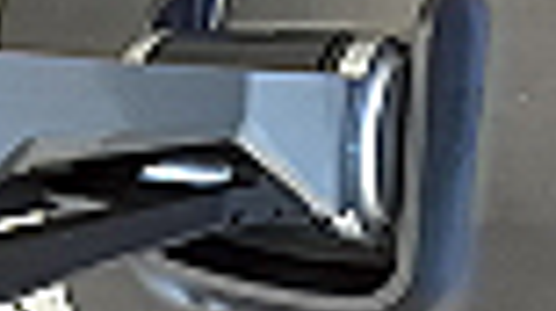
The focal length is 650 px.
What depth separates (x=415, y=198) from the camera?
1.228ft

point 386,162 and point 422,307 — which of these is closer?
point 386,162

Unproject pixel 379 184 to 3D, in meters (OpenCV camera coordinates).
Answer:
(0.055, 0.015, 0.352)

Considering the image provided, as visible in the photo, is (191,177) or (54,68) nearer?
(54,68)

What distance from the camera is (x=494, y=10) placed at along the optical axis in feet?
1.264

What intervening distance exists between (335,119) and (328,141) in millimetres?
12

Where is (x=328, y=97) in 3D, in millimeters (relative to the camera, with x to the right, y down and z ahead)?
(26, -30, 328)

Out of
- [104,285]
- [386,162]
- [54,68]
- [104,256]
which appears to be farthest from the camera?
[104,285]

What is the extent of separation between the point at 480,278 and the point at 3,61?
0.964 feet

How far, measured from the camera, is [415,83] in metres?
0.370

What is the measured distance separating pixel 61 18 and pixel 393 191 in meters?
0.355

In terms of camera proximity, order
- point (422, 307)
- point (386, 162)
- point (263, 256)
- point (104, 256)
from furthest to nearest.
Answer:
point (263, 256) → point (422, 307) → point (386, 162) → point (104, 256)

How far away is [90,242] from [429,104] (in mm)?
219

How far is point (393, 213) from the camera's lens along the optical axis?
374 mm

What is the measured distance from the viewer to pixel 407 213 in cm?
37.6

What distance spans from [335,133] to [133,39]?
0.851ft

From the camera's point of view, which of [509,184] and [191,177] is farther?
[509,184]

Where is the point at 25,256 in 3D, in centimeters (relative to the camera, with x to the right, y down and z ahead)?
(-7.7, 3.1, 20.8)

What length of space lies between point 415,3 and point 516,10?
78 mm

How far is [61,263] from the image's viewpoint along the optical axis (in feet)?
0.721

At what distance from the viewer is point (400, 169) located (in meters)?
0.374

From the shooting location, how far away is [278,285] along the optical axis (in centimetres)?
43.2

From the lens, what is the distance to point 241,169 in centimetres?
31.5
